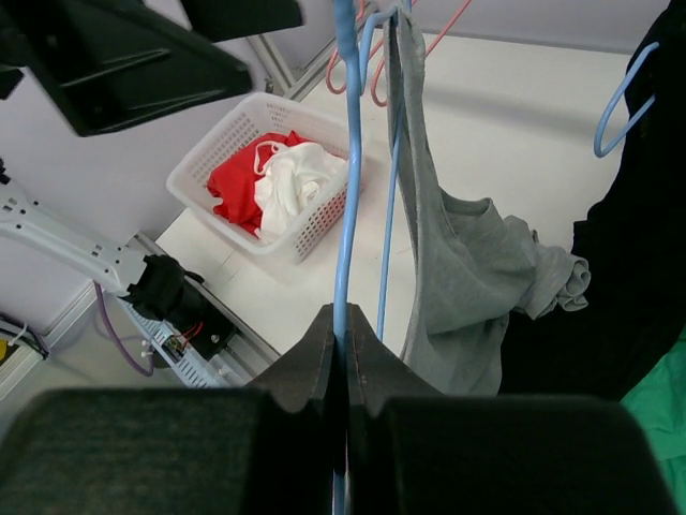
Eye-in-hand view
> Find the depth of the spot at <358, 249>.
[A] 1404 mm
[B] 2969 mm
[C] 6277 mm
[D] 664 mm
D
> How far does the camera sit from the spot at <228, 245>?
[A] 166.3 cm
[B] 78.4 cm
B
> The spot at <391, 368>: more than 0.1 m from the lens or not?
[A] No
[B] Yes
A
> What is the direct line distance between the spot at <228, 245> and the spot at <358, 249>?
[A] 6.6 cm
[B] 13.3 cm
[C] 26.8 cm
C
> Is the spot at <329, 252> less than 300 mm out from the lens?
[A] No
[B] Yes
A
